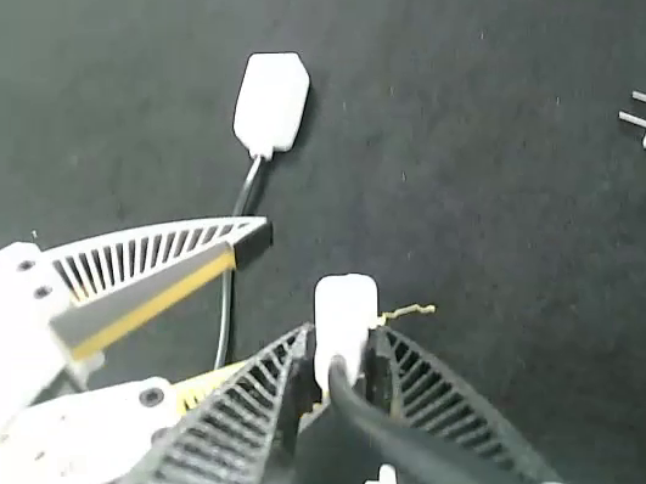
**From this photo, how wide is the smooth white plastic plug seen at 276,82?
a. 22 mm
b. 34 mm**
b.

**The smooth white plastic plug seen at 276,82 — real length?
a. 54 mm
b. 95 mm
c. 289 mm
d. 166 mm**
a.

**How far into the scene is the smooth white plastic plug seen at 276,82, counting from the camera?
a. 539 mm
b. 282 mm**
b.

